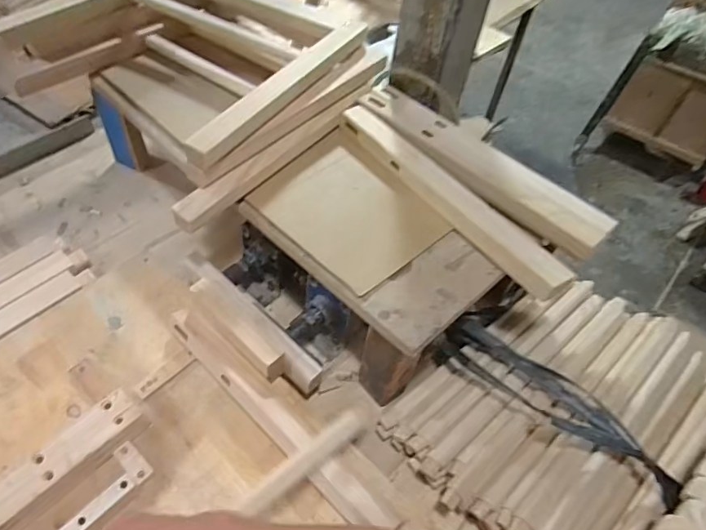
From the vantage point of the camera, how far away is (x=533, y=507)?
0.59 meters

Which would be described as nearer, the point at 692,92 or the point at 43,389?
the point at 43,389

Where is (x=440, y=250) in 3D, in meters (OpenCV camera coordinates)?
(0.116, -0.019, 0.682)

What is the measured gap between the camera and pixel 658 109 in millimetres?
2073

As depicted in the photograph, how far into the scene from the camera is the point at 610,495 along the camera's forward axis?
2.068ft

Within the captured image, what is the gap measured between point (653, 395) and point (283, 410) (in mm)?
505

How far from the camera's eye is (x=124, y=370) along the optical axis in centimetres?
68.3

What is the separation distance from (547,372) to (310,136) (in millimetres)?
499

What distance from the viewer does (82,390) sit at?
2.155 ft

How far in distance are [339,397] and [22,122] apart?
2312 millimetres

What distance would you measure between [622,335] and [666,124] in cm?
167.8

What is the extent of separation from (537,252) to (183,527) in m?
0.52

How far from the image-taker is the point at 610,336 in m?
0.77

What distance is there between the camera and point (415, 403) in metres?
0.70

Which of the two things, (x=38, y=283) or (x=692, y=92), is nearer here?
(x=38, y=283)

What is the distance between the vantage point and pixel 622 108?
215.9cm

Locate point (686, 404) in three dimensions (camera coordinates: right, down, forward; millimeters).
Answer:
(466, 200, 732)

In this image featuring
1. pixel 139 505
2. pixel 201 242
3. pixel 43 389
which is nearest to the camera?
pixel 139 505

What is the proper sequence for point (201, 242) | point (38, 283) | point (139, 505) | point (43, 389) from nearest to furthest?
point (139, 505) < point (43, 389) < point (38, 283) < point (201, 242)

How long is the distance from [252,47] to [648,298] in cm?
162.2

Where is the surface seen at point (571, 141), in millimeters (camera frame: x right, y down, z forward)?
(995, -564, 2397)

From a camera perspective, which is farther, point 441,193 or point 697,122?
point 697,122

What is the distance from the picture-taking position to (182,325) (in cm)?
70.3
